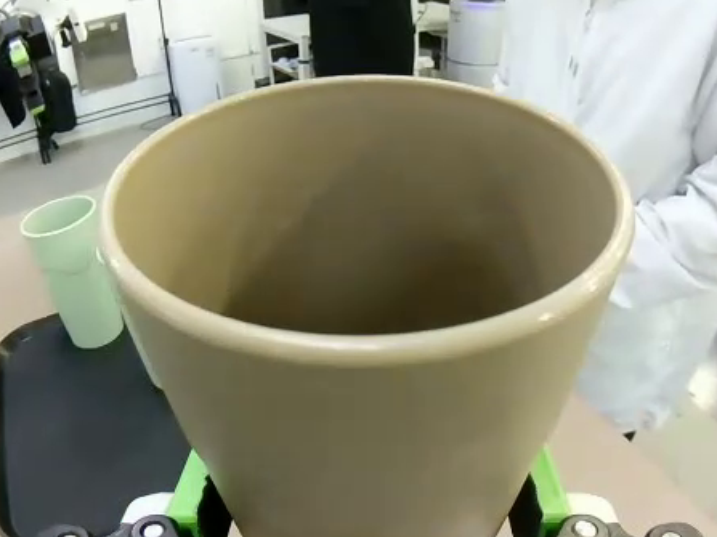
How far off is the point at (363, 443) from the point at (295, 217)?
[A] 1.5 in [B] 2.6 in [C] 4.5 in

B

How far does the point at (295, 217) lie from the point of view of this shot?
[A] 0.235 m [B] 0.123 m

B

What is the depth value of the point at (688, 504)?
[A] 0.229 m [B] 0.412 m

B

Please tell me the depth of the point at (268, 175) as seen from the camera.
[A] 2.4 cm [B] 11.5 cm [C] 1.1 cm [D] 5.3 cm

B

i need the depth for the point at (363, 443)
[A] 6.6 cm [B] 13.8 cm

A

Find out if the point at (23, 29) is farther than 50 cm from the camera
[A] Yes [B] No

A

